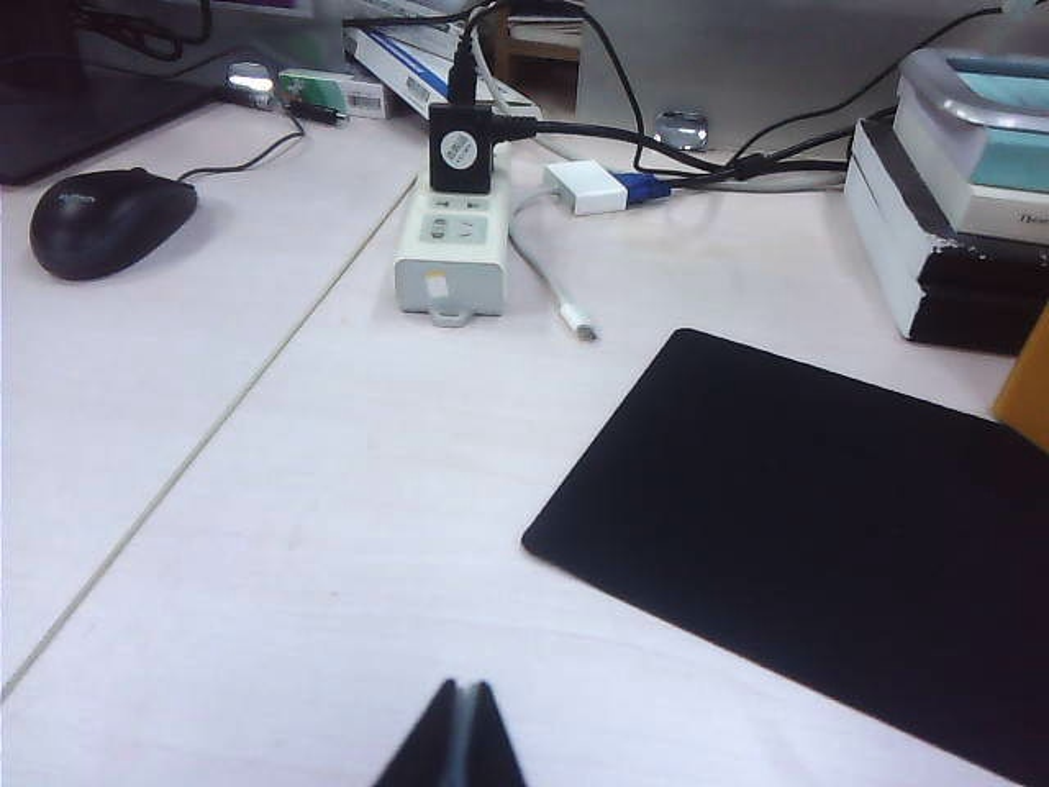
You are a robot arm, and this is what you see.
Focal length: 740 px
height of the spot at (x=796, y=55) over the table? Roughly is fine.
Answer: 3 in.
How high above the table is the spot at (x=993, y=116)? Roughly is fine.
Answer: 4 in.
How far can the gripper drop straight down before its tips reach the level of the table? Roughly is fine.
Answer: 5 in.
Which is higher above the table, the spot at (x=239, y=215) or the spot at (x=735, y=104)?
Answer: The spot at (x=735, y=104).
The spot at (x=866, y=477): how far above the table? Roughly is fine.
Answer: 0 in.
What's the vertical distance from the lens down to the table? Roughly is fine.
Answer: 8 in.
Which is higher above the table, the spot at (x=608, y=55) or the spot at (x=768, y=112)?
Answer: The spot at (x=608, y=55).
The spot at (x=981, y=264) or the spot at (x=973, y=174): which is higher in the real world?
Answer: The spot at (x=973, y=174).
